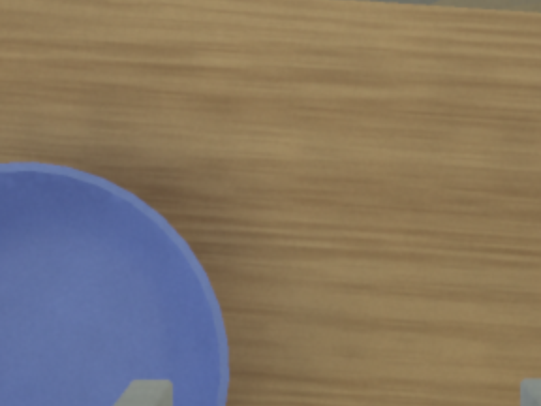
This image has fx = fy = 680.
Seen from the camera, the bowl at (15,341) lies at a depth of 282 millimeters.
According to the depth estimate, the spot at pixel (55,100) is 271 millimeters from the camera.
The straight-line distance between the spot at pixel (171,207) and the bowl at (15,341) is 79 millimeters.
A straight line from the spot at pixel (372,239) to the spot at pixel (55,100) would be 135 millimeters long.
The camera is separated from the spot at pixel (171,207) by 273 millimeters.
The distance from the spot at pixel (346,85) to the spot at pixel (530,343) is 123 millimeters.
